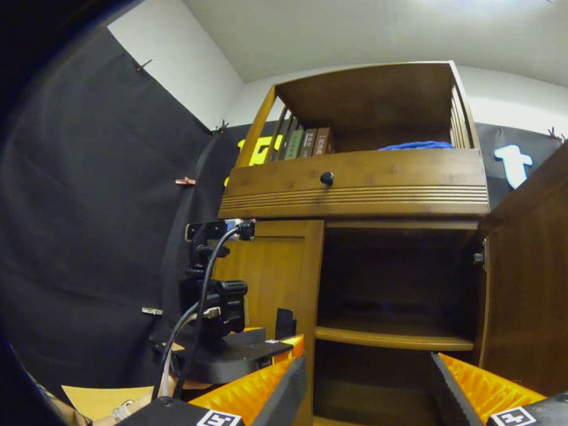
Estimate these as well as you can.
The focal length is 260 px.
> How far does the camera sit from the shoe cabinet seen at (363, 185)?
About 41.0 centimeters.
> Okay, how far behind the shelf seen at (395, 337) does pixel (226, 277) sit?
About 12.0 centimeters.
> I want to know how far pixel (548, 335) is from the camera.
About 9.8 centimeters.
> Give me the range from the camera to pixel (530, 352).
About 11.4 centimeters.
